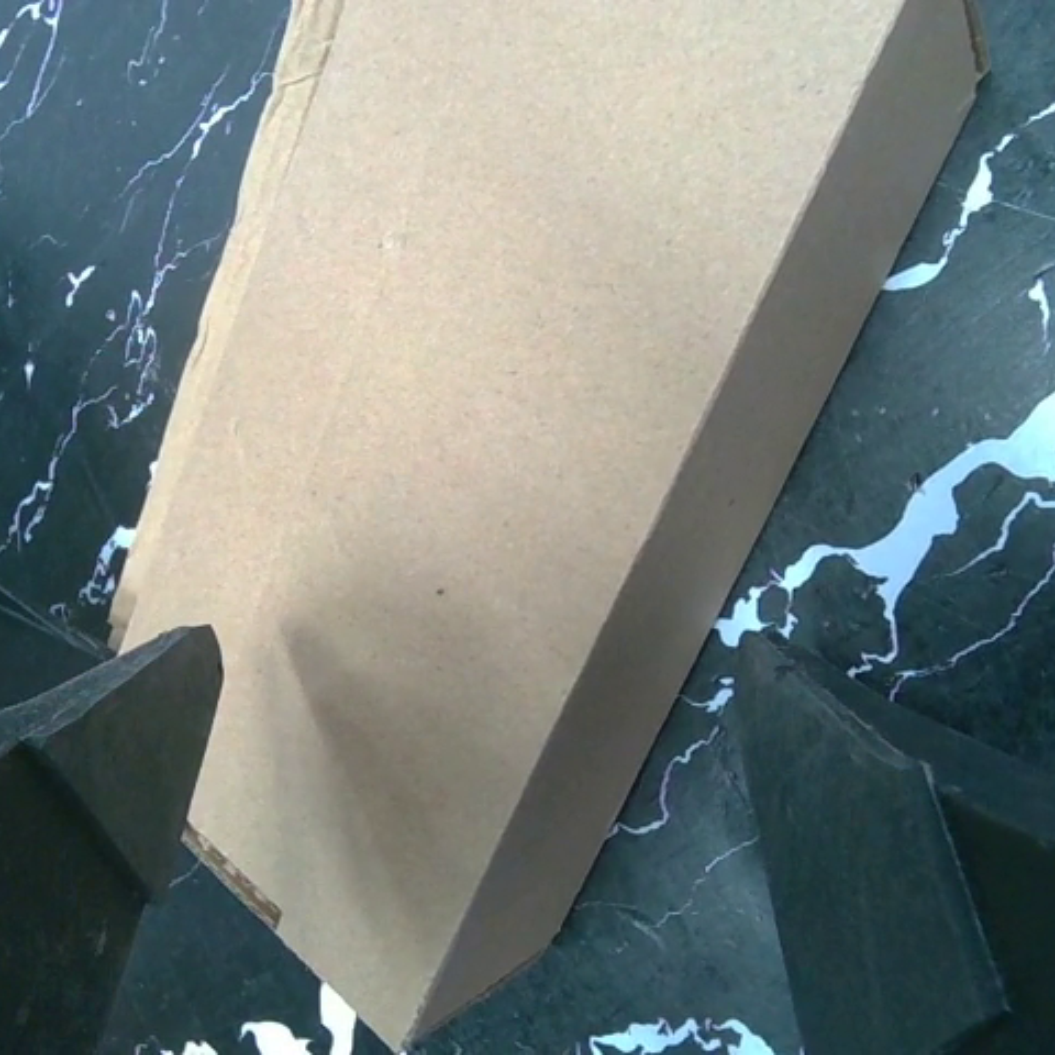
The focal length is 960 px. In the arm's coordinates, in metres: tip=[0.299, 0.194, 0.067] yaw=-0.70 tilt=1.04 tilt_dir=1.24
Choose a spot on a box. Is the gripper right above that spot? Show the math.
Box: pixel (583, 196)
Spot straight below the gripper: (467, 649)
Gap right in the image ~ 0.024 m
Gap up in the image ~ 0.065 m
Image right, in the arm's axes = (cos(yaw), sin(yaw)) = (cos(-0.70), sin(-0.70)) = (0.765, -0.644)
Image up, in the arm's axes = (-sin(yaw), cos(yaw)) = (0.644, 0.765)
Move = gap right * image right + gap up * image up = 0.024 * (0.765, -0.644) + 0.065 * (0.644, 0.765) = (0.060, 0.034) m
Goal = tip + move = (0.299, 0.194) + (0.060, 0.034) = (0.359, 0.228) m
Distance to move = sqrt(0.060**2 + 0.034**2) = 0.069 m
Lined up (within 0.02 m)? 0.069 >= 0.02, so no
